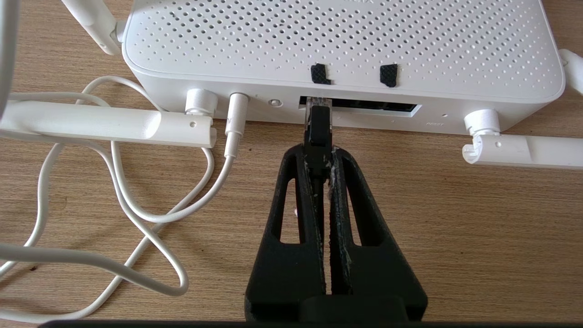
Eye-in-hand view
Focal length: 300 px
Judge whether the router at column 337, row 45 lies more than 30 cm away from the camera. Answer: No.
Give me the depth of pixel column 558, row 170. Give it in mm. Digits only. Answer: 157
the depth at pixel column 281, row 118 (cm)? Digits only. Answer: 14.9
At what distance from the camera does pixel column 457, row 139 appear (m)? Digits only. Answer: 0.159
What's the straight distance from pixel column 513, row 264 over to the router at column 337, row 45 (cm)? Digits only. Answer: 13.2
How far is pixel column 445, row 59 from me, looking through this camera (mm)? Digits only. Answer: 132
